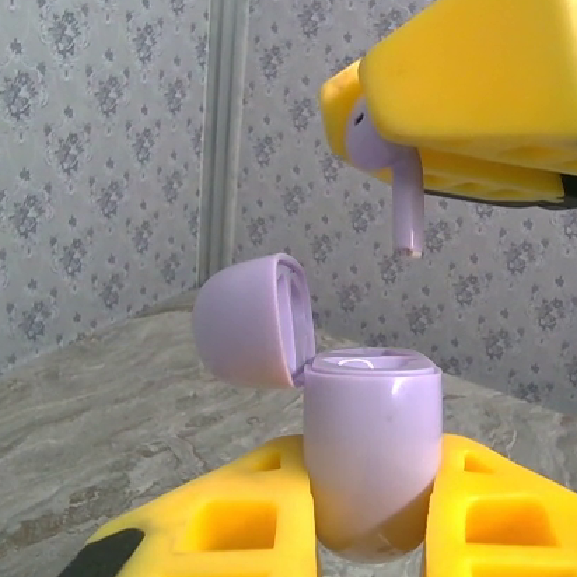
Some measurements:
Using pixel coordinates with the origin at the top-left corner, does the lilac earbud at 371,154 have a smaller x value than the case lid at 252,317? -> no
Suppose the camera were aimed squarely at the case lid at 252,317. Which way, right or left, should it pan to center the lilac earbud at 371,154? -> right
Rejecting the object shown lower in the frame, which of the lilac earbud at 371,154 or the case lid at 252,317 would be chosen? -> the lilac earbud
